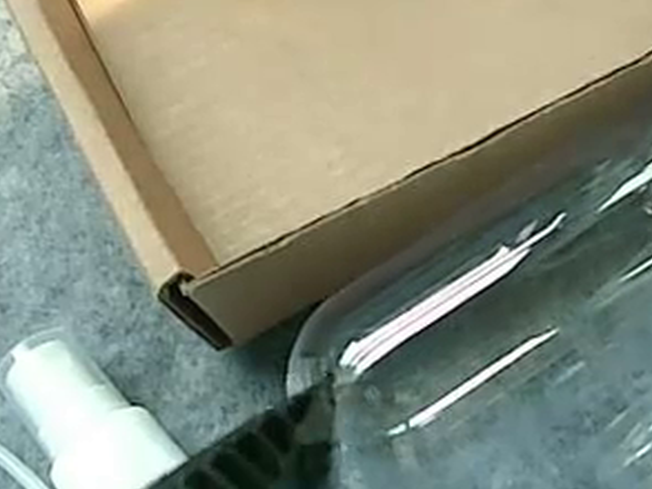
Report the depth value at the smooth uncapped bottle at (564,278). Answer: Around 20.2 cm.
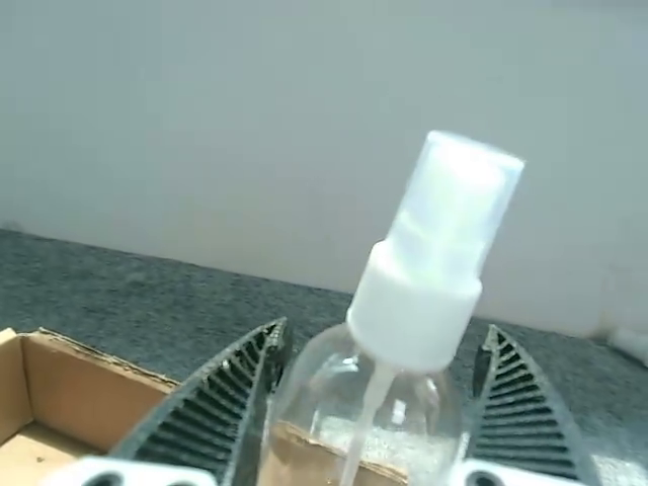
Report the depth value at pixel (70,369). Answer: Around 16.1 cm.
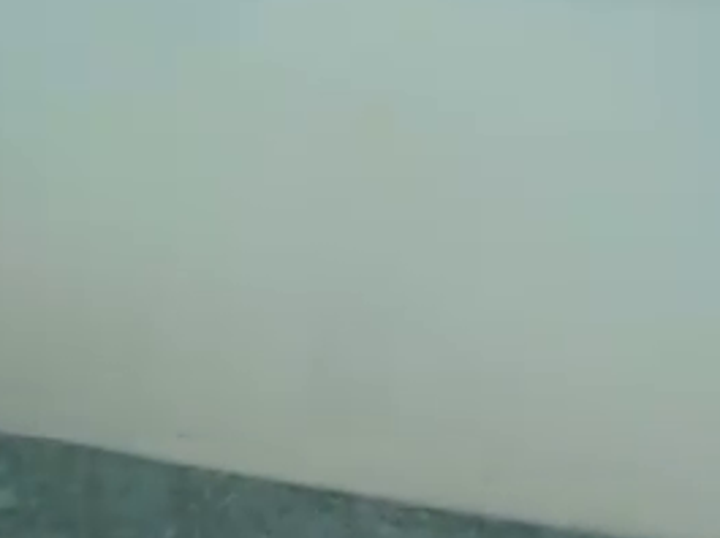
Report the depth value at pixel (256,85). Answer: Around 35.6 cm.
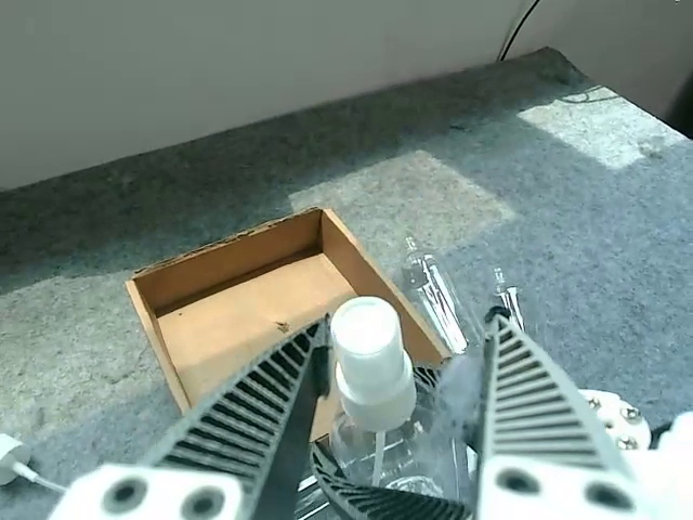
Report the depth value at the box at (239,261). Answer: Around 37.0 cm.
